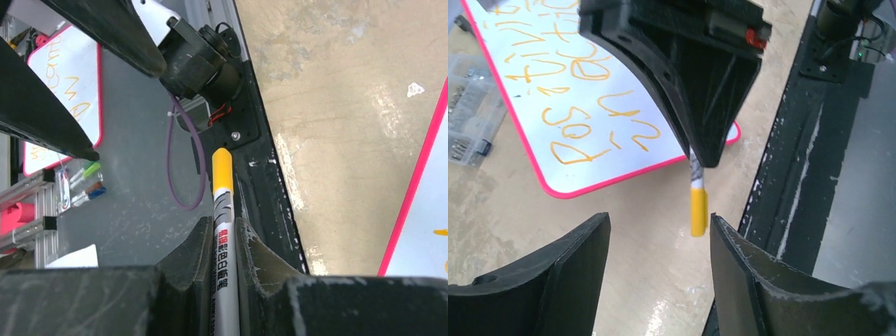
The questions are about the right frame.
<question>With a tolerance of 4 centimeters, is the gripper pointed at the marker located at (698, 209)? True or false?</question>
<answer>false</answer>
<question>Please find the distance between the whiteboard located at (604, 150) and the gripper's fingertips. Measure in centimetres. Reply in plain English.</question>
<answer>The fingertips are 22.4 centimeters from the whiteboard located at (604, 150).</answer>
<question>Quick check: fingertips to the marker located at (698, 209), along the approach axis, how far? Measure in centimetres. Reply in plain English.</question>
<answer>5.1 centimeters or so.</answer>
